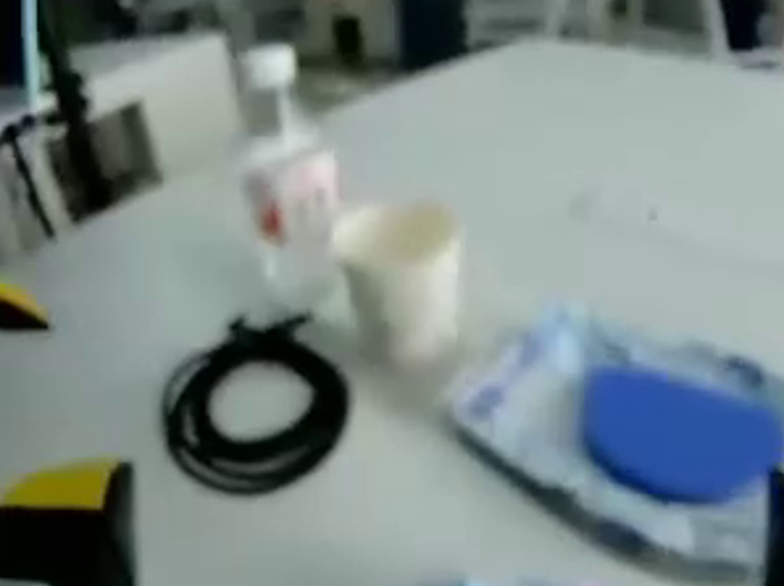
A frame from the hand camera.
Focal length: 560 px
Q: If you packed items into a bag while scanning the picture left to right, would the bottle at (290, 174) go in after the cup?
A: No.
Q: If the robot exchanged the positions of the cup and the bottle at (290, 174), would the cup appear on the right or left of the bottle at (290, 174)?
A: Left.
